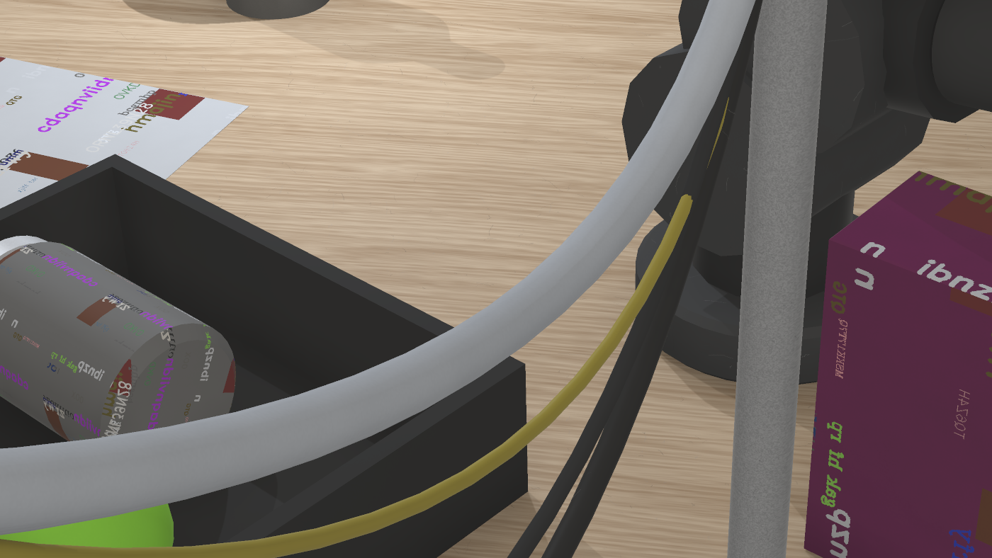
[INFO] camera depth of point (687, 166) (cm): 96.0
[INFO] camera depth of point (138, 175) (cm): 103.9
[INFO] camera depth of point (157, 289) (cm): 107.1
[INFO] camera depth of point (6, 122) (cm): 125.1
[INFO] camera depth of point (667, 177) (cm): 51.9
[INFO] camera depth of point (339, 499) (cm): 81.9
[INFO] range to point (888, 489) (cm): 83.6
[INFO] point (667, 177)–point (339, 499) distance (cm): 34.2
